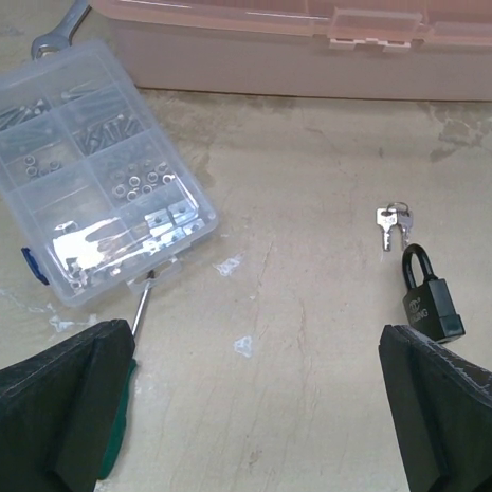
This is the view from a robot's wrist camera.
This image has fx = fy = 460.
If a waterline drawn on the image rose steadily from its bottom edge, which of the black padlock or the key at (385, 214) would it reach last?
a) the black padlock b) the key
b
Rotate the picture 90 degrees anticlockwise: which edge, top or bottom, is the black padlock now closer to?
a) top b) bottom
a
